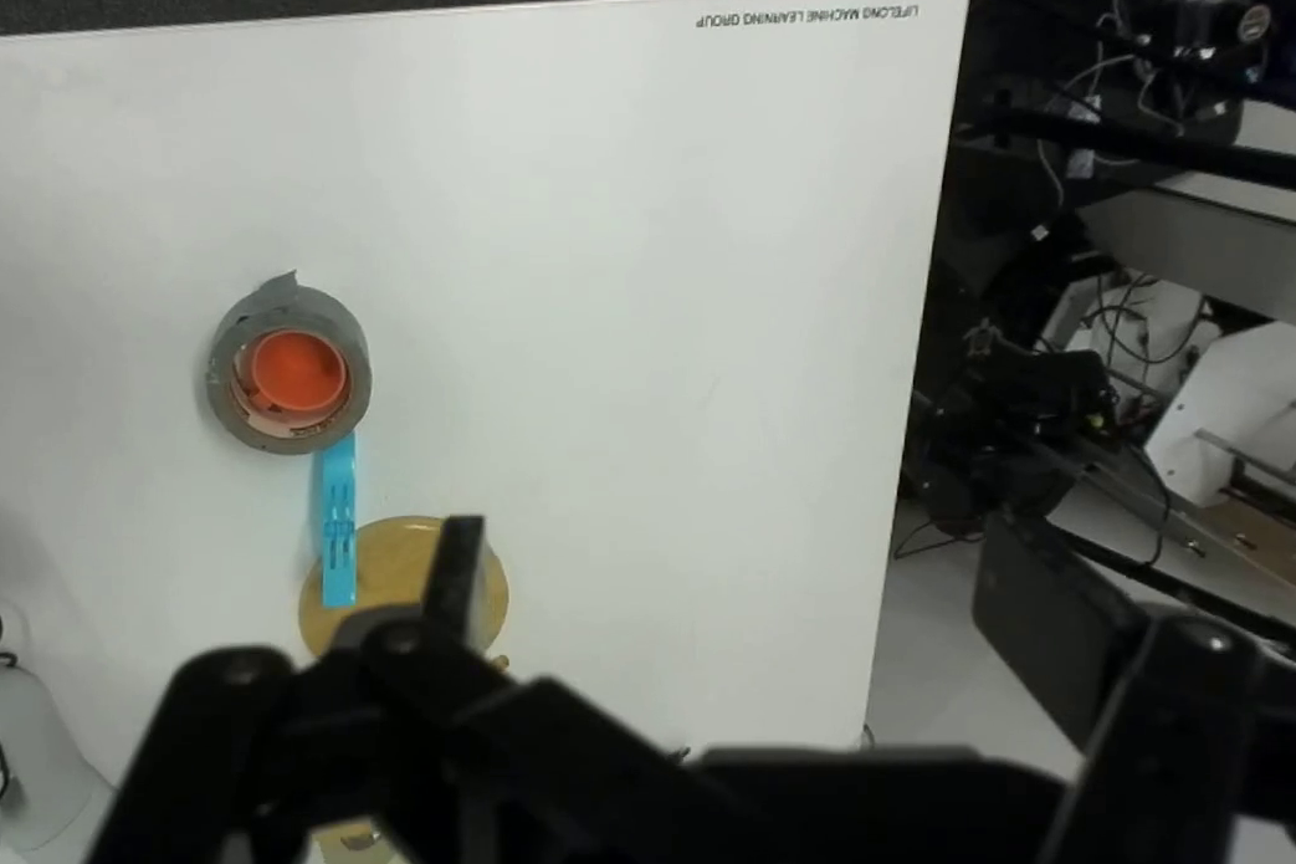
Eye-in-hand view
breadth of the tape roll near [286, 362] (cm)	10.7
